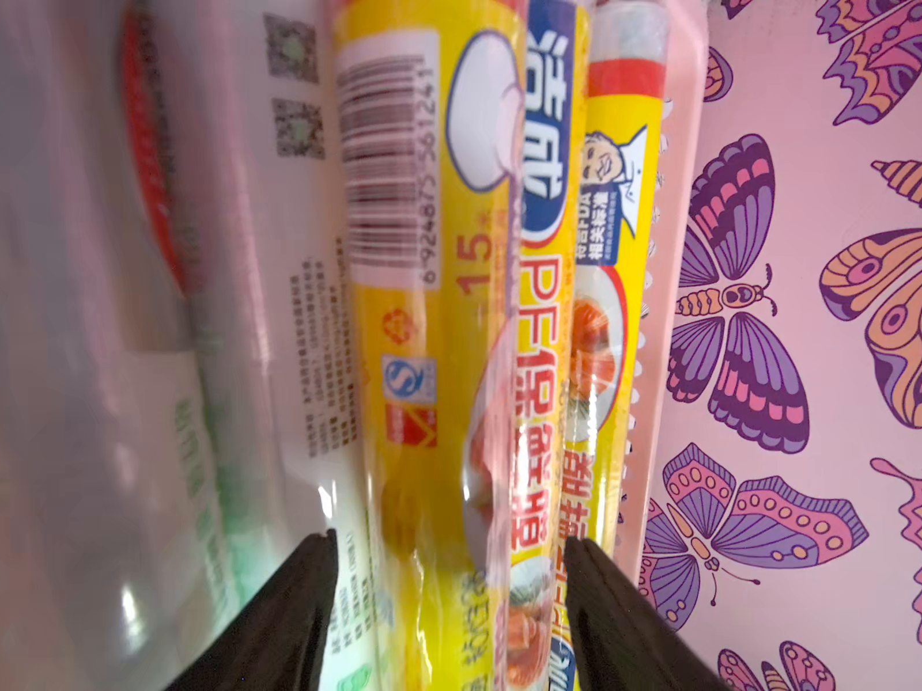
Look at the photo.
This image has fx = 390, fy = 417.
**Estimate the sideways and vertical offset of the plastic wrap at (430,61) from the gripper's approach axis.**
Left: 0.1 inches, up: 3.8 inches.

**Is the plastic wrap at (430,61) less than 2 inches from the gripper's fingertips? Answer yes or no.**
No.

